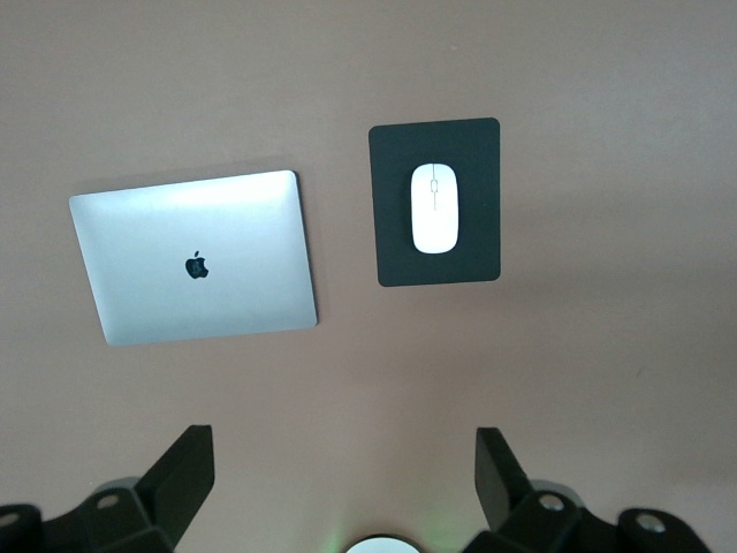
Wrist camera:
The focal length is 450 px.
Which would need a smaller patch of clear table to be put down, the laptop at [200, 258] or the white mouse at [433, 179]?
the white mouse

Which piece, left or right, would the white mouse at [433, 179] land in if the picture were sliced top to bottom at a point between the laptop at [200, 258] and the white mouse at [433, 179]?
right

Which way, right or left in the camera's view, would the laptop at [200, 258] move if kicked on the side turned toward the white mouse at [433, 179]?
left

